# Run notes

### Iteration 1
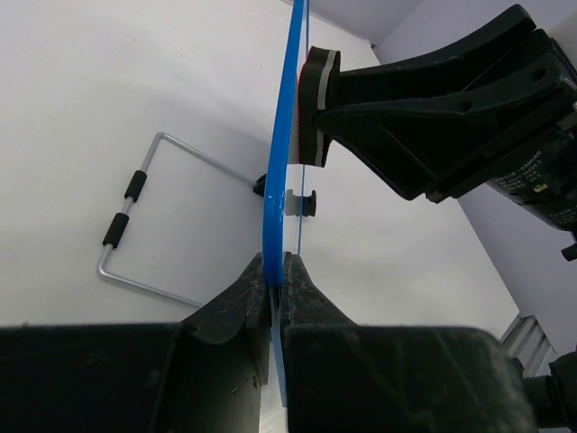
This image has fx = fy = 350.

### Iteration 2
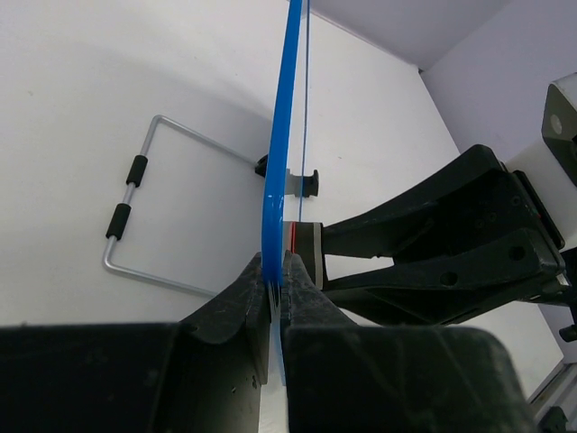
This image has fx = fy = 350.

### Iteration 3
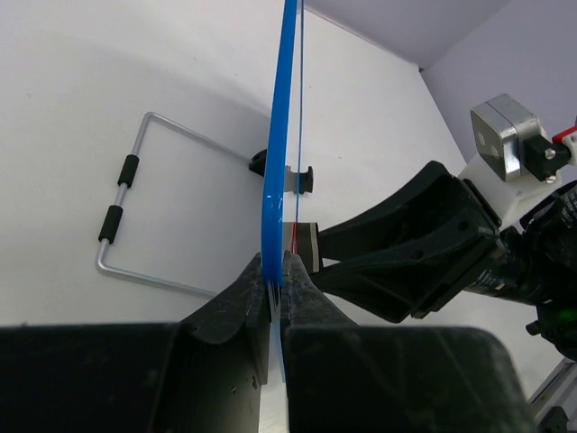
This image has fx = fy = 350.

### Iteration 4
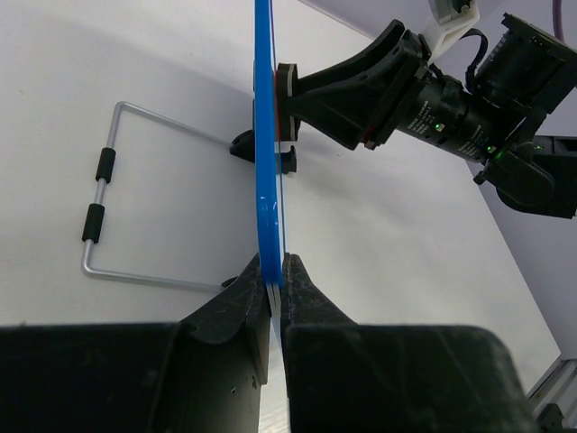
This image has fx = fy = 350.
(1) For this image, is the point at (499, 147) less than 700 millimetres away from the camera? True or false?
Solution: true
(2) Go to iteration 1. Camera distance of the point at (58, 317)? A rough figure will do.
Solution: approx. 213 millimetres
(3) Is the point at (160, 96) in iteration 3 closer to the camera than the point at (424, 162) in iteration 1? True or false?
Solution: false
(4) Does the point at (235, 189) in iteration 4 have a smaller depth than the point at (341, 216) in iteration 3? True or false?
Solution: true
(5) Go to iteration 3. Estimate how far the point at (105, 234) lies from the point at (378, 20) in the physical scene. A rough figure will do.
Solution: approx. 709 millimetres
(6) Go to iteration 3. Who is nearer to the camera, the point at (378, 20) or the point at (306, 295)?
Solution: the point at (306, 295)
